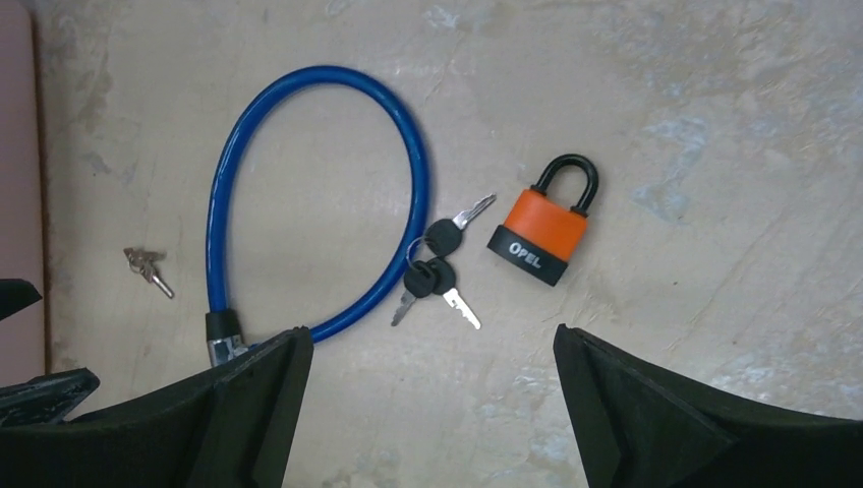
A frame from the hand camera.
[request] How is the padlock positioned relative to the gripper's fingertips? Answer with x, y, z in cm, where the camera axes are x forward, y right, z down.
[reply] (10.0, 5.7, -3.4)
[request] how far away is the small key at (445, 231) from the gripper's fingertips in x, y and z? use cm and camera axes x forward, y right, z down, measuring from the fingertips.
[reply] (13.6, 0.5, -3.8)
